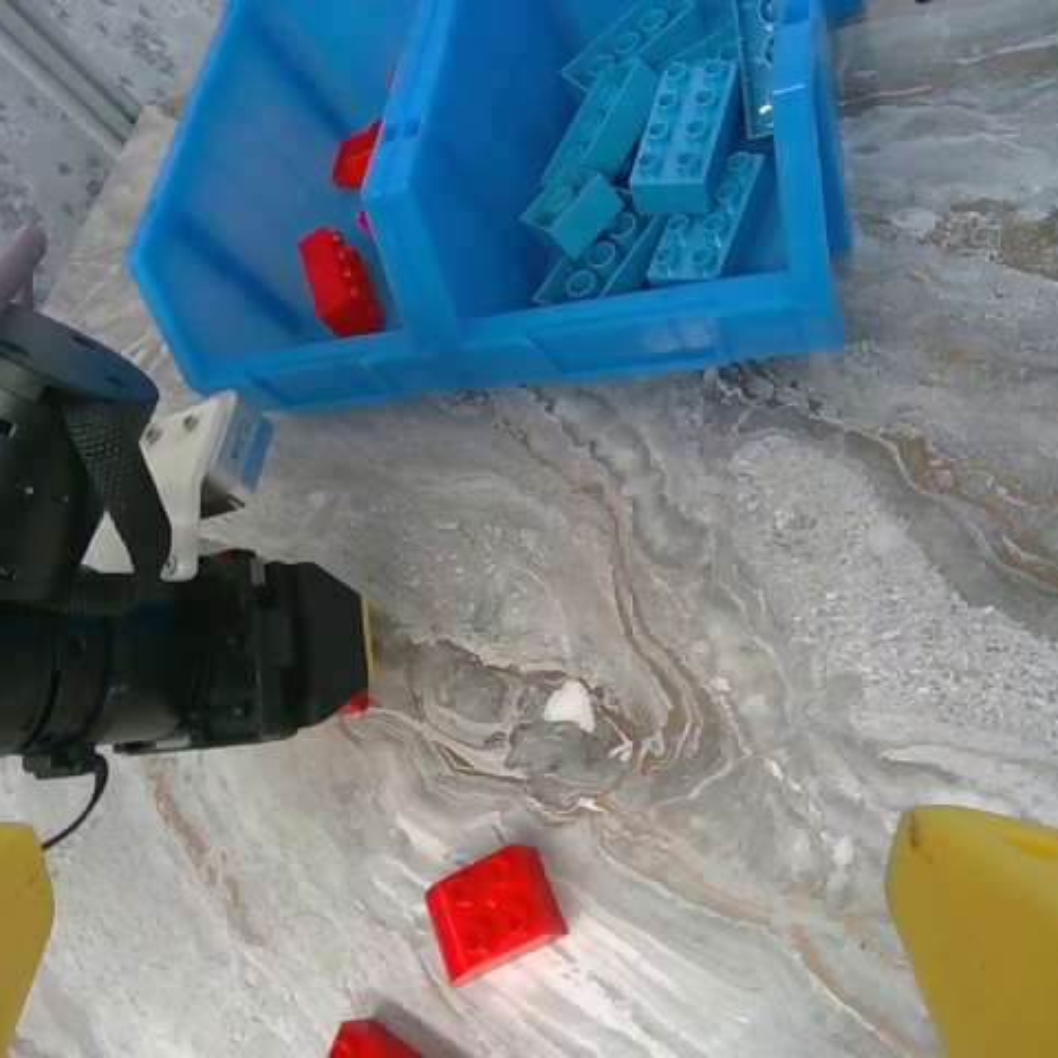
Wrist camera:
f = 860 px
A grasp on the small blue brick at x=693, y=120 requires a jaw opening of about 36mm.
A grasp on the red lego at x=497, y=909 requires a jaw opening of about 44mm.
Taking its longest dimension, the small blue brick at x=693, y=120 measures about 68mm.
The segment joining the small blue brick at x=693, y=120 and the red lego at x=497, y=909 has a length of 314mm.
